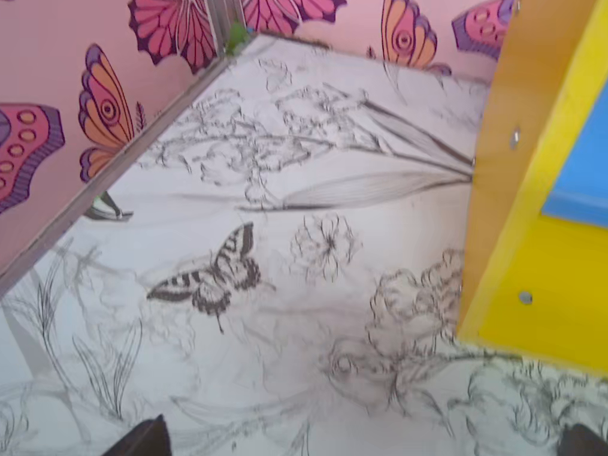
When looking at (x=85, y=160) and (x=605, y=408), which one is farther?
(x=85, y=160)

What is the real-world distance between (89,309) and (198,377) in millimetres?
100

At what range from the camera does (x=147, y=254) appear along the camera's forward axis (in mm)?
341

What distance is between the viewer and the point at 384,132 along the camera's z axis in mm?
398

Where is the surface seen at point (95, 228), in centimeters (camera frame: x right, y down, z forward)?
(-16.8, 0.0, 36.3)

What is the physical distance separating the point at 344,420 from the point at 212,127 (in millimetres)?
296

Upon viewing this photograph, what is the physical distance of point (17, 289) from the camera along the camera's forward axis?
33.6cm

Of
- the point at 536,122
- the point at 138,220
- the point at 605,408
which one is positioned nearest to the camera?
the point at 536,122

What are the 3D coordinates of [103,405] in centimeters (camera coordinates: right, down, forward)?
(-12.2, 10.3, 27.6)

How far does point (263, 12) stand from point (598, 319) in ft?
1.656

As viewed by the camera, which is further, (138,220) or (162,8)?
(162,8)

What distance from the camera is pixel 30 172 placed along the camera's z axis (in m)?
0.404

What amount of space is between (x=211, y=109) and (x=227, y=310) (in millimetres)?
226

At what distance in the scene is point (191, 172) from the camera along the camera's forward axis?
0.391 meters

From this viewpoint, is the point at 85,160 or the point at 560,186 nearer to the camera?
the point at 560,186

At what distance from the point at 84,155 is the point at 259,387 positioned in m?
0.311

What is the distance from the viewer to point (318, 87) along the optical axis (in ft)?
1.486

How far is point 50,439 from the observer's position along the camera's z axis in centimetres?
26.9

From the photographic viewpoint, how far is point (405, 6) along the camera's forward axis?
17.65 inches

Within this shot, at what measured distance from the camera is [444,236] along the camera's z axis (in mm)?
319

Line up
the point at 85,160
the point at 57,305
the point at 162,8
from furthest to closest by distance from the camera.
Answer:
the point at 162,8, the point at 85,160, the point at 57,305

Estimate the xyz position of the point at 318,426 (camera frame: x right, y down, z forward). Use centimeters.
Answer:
(1.0, 11.3, 25.0)

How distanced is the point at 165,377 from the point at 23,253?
0.744 feet
